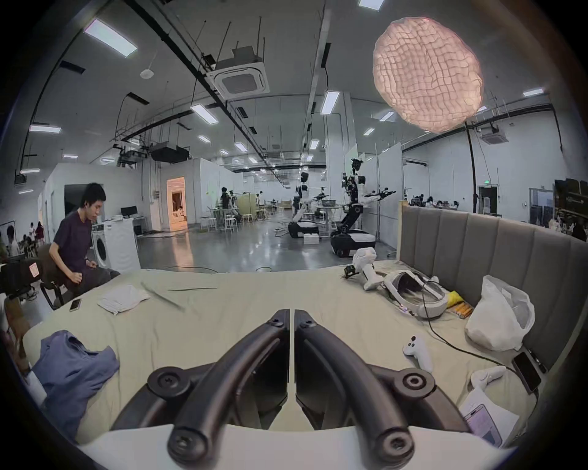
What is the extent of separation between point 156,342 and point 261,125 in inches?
319.69

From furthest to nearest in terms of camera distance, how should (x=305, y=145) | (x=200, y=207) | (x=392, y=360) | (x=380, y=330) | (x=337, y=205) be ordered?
1. (x=305, y=145)
2. (x=200, y=207)
3. (x=337, y=205)
4. (x=380, y=330)
5. (x=392, y=360)

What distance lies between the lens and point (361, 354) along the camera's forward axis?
0.366 m

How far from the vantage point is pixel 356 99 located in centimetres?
512.5

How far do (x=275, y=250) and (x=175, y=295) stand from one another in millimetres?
2494

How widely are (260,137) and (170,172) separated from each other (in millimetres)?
4292

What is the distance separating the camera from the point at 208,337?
431 mm

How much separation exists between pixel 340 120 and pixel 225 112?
3879mm

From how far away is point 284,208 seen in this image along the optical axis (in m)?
7.050

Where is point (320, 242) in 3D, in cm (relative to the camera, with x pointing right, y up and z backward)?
(53.6, -15.5, -352.5)

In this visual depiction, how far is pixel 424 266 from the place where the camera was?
2.401 ft

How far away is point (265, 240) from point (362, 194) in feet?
7.970

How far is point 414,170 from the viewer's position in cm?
688.6

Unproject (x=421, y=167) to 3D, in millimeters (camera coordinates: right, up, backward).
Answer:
(6185, 3278, -6574)

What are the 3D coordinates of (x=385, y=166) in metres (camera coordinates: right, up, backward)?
(1.637, 1.238, -2.709)

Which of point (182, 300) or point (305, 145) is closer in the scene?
point (182, 300)

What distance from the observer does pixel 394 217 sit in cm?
259.3

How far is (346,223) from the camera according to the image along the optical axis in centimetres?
260.4

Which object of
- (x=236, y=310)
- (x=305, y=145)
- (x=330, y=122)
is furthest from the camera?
(x=305, y=145)

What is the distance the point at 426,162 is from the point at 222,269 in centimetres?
915.1

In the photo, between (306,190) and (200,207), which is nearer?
(306,190)

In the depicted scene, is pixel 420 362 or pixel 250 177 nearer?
pixel 420 362

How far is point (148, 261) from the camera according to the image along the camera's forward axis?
261.7cm
